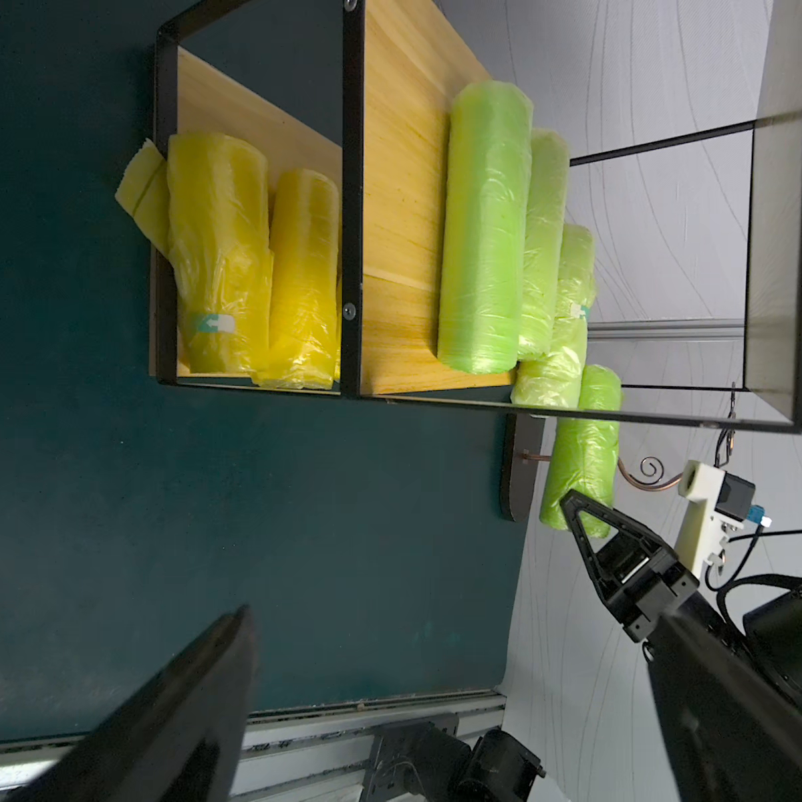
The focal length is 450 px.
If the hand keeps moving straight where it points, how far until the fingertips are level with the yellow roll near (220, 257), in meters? 0.196 meters
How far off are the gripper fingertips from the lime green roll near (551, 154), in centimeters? 26.2 centimeters
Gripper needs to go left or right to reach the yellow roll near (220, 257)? Left
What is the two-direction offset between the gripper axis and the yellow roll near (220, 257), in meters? Left by 0.133 meters, up by 0.034 meters
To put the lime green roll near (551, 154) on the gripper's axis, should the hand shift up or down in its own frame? Up
